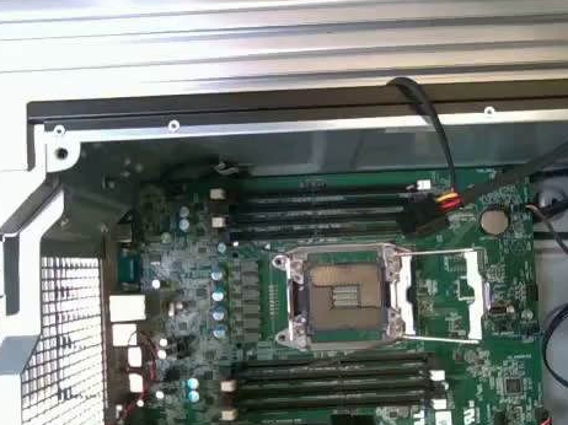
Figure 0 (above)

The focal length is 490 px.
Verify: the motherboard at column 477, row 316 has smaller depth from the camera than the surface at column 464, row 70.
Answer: Yes
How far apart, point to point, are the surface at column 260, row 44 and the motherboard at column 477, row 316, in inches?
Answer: 10.4 in
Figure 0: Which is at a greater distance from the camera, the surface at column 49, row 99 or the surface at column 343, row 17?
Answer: The surface at column 343, row 17
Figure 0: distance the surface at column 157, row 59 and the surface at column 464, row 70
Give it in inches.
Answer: 9.6 in
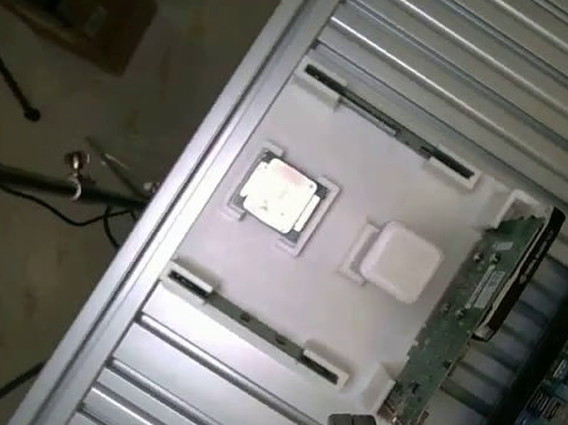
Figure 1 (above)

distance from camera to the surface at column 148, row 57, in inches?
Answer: 50.2 in
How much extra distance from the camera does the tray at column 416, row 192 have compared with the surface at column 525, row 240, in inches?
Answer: 2.8 in
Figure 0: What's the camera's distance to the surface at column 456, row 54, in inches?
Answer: 15.1 in
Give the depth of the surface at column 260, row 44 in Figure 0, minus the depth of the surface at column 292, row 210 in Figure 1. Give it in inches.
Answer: 2.3 in
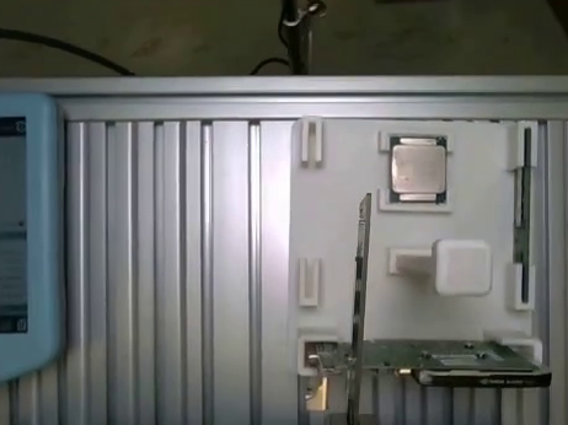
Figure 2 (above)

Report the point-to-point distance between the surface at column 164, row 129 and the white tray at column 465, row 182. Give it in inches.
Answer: 9.9 in
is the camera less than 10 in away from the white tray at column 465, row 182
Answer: No
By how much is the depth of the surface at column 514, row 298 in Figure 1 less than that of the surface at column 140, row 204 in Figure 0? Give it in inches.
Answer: 4.0 in
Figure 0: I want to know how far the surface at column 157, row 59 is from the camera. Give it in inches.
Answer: 15.8 in
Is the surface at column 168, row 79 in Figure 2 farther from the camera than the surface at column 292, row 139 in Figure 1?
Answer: Yes
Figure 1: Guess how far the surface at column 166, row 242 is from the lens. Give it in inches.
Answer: 14.2 in
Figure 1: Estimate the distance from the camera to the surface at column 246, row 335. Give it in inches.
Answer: 13.0 in
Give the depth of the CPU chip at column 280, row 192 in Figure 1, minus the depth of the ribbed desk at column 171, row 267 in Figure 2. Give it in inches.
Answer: -2.5 in
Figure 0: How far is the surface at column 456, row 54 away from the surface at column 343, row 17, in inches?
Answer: 3.7 in
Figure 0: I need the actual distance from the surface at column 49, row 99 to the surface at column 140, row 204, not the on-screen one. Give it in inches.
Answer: 6.1 in
